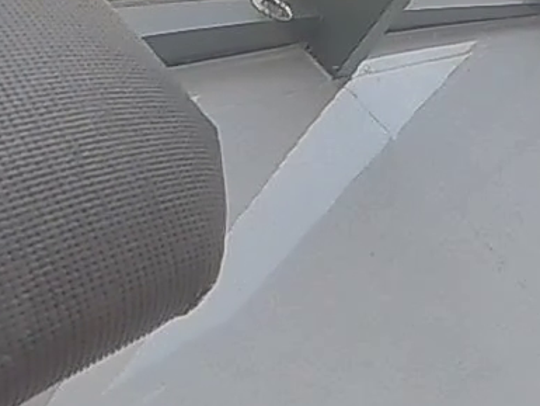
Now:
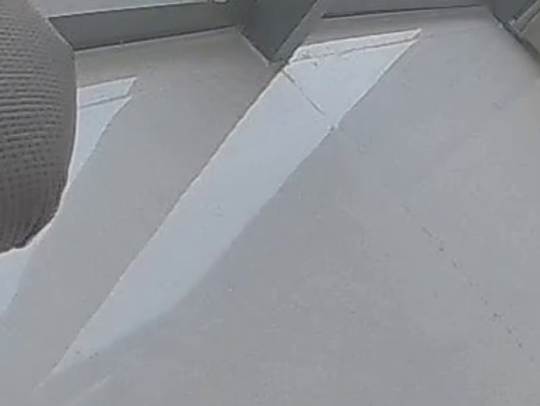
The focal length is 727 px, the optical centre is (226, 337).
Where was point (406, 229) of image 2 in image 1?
[468, 243]
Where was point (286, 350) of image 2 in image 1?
[354, 365]
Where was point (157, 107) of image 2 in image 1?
[226, 125]
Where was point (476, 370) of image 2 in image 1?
[538, 384]
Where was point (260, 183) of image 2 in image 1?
[326, 199]
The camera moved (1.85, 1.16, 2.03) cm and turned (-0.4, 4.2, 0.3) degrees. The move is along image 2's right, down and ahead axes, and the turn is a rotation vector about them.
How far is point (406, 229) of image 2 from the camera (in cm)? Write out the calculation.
In image 1: (468, 243)
Lens distortion: too large to triangulate
Depth by eye: about 111.2 cm
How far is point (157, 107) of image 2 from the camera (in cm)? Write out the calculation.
In image 1: (226, 125)
Lens distortion: too large to triangulate
Depth by eye: about 93.3 cm
